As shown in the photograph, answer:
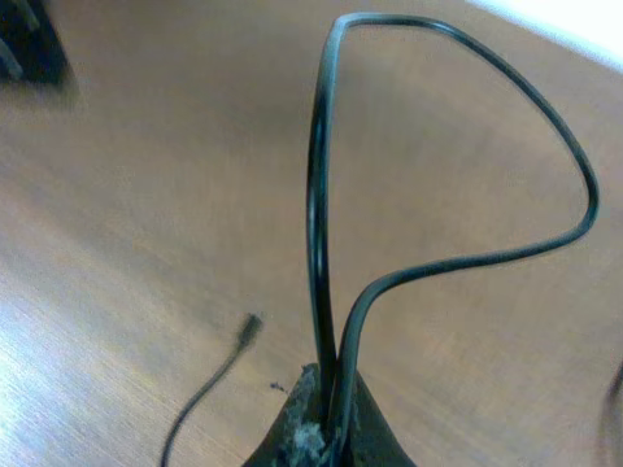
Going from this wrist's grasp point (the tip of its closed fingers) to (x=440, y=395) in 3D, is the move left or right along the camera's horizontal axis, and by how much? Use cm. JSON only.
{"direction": "right", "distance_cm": 8.9}

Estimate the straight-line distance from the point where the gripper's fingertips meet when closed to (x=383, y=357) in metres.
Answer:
0.230

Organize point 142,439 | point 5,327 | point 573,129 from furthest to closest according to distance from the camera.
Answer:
point 573,129
point 5,327
point 142,439

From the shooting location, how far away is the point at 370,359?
312 millimetres

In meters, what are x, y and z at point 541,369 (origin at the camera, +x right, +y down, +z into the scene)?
(0.173, 0.102, 0.304)

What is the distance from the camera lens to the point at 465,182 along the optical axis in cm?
35.6

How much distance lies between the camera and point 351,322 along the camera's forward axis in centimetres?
31.7

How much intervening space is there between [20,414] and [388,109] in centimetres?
37.5

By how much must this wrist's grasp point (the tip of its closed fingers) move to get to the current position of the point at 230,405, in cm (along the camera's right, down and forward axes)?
(-6.3, 8.9, 21.1)

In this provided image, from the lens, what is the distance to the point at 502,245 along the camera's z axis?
0.336 m

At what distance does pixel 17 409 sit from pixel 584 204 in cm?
47.0

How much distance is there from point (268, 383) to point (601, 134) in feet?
1.195

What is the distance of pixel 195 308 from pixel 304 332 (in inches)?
3.39

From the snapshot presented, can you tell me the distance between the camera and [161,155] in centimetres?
37.3

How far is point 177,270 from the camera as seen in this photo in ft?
1.113

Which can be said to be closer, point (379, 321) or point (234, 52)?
point (379, 321)

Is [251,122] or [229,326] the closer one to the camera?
[229,326]

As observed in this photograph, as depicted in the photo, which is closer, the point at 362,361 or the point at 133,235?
the point at 362,361

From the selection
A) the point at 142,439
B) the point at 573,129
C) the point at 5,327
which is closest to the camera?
the point at 142,439

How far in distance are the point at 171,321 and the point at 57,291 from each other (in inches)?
3.71

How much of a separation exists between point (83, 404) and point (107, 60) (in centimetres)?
30.4

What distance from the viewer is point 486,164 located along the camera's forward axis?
1.186 ft

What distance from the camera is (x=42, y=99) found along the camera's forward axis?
0.396m

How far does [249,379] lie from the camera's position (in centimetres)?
31.1

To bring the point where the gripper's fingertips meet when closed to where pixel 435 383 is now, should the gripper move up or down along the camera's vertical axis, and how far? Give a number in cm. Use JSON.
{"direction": "down", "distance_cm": 7.6}

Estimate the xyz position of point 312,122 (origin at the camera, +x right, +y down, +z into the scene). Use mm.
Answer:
(1, -99, 377)

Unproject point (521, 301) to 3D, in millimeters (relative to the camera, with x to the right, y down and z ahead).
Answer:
(165, 54, 321)
